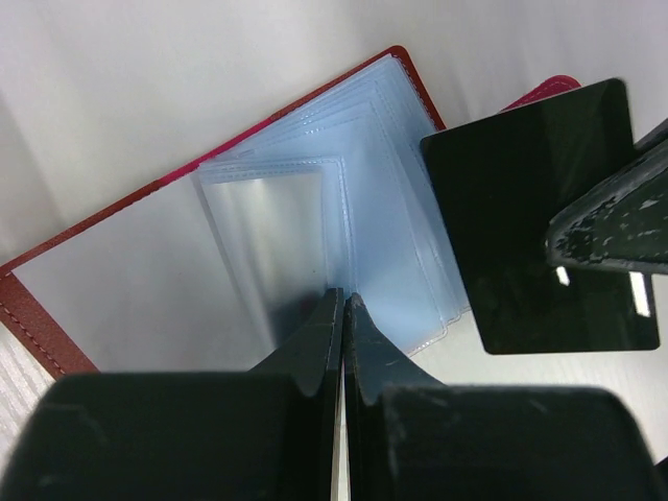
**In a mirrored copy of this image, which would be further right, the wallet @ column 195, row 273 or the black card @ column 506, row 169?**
the wallet

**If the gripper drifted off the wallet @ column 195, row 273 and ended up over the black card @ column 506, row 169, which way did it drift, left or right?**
right

